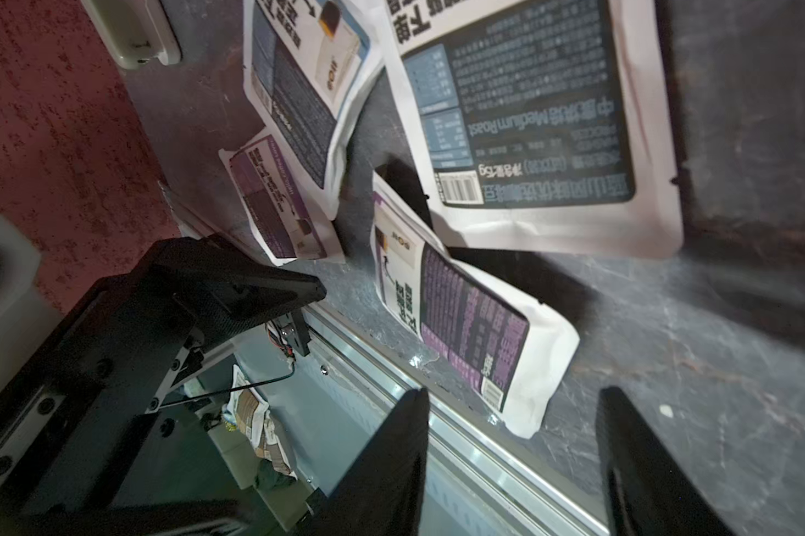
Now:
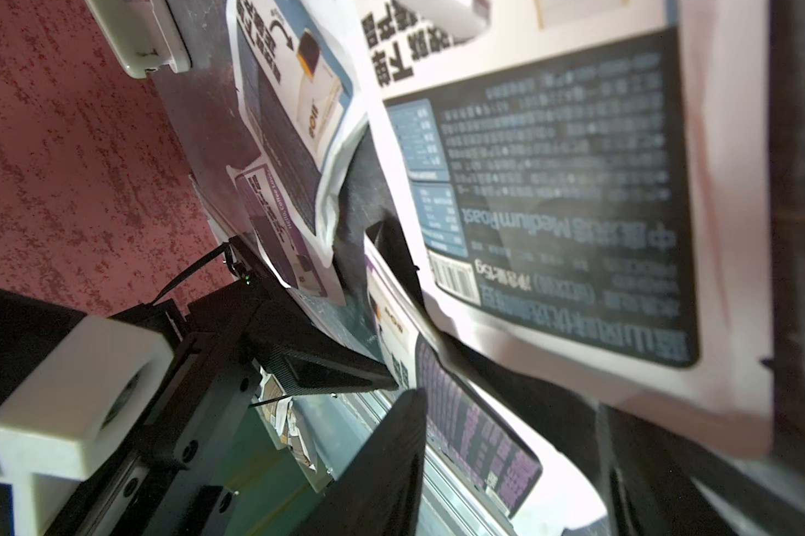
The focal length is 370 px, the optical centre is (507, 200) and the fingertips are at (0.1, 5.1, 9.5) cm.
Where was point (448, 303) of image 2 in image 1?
[454, 215]
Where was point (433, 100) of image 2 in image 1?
[446, 43]
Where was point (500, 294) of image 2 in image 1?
[499, 187]
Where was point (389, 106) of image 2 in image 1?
[407, 57]
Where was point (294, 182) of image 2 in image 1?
[305, 139]
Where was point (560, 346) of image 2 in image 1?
[544, 214]
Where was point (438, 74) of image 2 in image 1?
[450, 23]
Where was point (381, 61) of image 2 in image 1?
[402, 22]
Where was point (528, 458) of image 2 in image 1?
[517, 319]
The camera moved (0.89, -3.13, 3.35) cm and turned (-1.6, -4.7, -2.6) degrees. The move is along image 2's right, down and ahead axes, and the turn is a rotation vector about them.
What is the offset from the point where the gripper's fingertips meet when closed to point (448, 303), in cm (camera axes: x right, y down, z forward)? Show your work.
Same point in image 1: (454, 215)
Lens distortion: small
With the camera's turn undone = (454, 215) rotated by (1.6, 4.7, 2.6) degrees = (484, 203)
Disparity in y = 203 - 303 = -100 px
Pixels from centre = 203 - 200 = 3 px
Depth = (focal length * move down - pixels from centre * move ahead) / disparity = (370 * (-3.13) - 3 * 3.35) / (-100) = (-1158.1 - 10.05) / (-100) = -1168.15 / (-100) = 11.7 cm
Right of the camera ~ -1.9 cm
Down from the camera ~ 3.0 cm
Offset = (right, down, depth) - fingertips = (-1.9, 3.0, 11.7) - (0.1, 5.1, 9.5) = (-2.0, -2.1, 2.2) cm
Between the fingers? no
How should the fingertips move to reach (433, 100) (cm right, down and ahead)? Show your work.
Same point in image 1: (446, 43)
Lens distortion: small, but non-square pixels can throw off triangulation
Depth ~ 8.7 cm
Right of the camera = (x - centre x) * depth / focal length = (433 - 507) * 8.7 / 370 = -1.7 cm
Down from the camera = (y - centre y) * depth / focal length = (100 - 200) * 8.7 / 370 = -2.4 cm
Offset = (right, down, depth) - fingertips = (-1.7, -2.4, 8.7) - (0.1, 5.1, 9.5) = (-1.8, -7.5, -0.8) cm
Between the fingers? no
